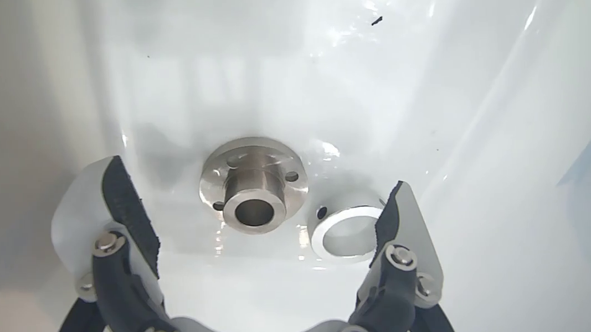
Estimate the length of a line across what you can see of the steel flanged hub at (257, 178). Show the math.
Real size ≈ 4.5 cm
Edges: (222, 215), (288, 147)
Size in pixels = sqrt((288 - 222)^2 + (215 - 147)^2) = 95 px
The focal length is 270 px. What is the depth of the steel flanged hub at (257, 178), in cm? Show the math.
Depth = focal length * real size / size in pixels = 270 * 4.5 / 95 = 12.8 cm
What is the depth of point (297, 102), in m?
0.119
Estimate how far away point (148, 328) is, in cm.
6.3
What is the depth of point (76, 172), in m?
0.128
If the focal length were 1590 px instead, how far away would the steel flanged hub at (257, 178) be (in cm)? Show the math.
Depth = focal length * real size / size in pixels = 1590 * 4.5 / 95 = 75.3 cm
